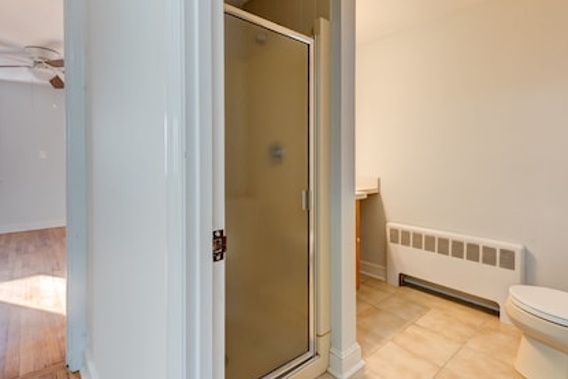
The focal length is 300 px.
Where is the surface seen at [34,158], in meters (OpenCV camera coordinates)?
(-3.78, -0.50, 4.51)

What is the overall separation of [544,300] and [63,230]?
5642mm

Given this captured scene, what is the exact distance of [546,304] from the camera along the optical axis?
150 cm

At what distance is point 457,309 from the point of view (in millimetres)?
2240

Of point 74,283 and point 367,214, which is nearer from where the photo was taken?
point 74,283

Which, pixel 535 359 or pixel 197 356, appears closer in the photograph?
pixel 197 356

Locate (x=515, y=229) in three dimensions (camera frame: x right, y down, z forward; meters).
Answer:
(1.54, 0.25, 2.05)

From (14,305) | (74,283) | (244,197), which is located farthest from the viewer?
(14,305)

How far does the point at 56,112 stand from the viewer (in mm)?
4571

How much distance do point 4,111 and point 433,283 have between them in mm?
5756

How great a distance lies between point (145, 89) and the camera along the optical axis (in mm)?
763

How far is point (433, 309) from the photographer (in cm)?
224

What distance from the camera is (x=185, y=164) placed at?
62 cm

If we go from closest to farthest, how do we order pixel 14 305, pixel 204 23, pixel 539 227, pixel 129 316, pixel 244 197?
1. pixel 204 23
2. pixel 129 316
3. pixel 244 197
4. pixel 539 227
5. pixel 14 305

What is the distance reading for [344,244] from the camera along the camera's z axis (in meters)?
1.62

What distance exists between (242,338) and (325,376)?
538 mm

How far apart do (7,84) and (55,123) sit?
752 mm

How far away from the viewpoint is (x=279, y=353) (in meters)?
1.51

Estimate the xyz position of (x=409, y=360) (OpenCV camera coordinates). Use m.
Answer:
(0.68, 0.92, 1.71)

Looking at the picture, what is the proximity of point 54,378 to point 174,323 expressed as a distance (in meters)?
1.44

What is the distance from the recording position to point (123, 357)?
1.02 m

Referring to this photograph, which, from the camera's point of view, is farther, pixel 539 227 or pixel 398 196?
pixel 398 196

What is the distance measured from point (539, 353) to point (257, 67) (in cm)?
191
